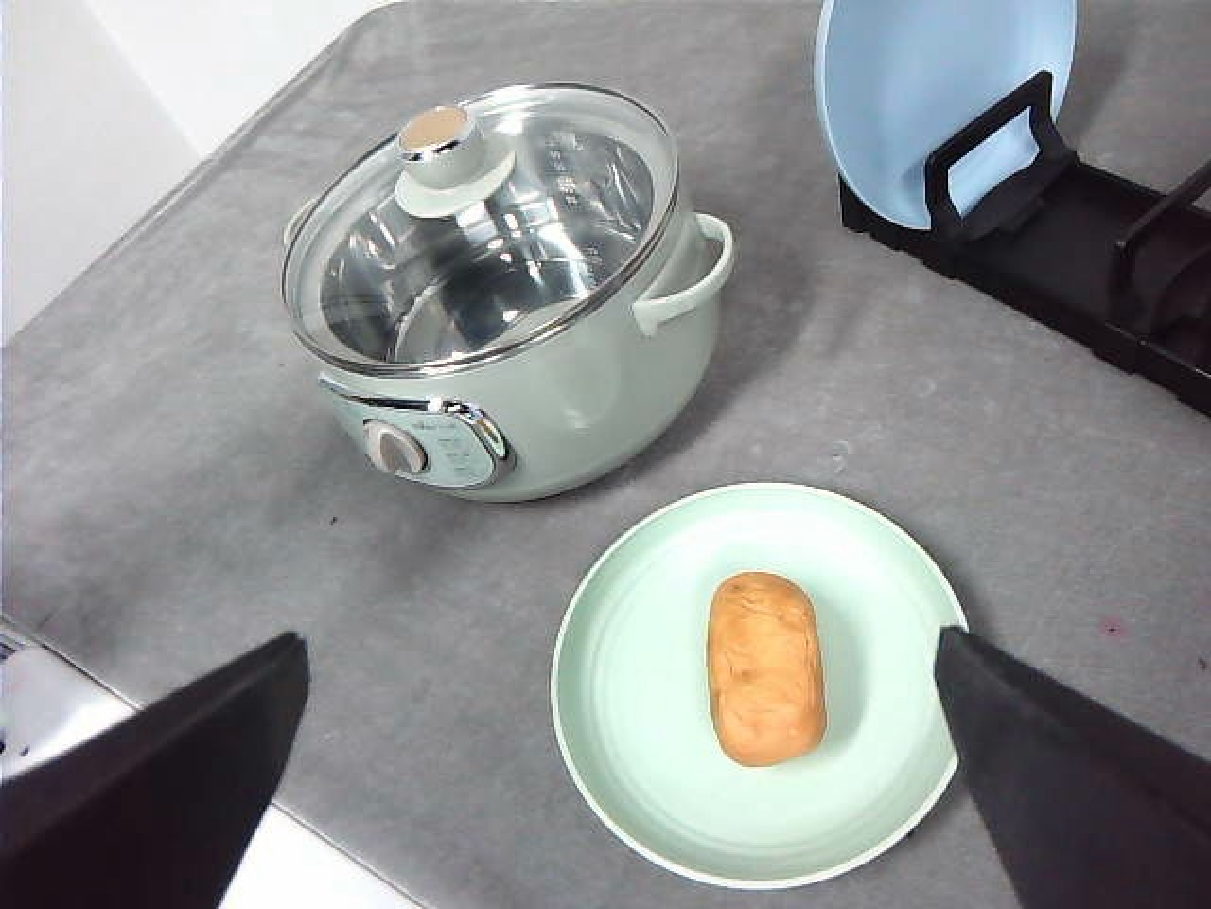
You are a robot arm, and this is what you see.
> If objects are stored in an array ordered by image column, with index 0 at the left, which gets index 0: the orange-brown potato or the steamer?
the steamer
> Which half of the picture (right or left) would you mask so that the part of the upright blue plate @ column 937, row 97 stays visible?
left
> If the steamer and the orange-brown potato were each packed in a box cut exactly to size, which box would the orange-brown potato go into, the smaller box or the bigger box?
the smaller box
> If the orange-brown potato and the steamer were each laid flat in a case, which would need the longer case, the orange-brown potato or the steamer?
the steamer
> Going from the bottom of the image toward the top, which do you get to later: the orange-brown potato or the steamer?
the steamer
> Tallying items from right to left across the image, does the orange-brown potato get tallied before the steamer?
yes
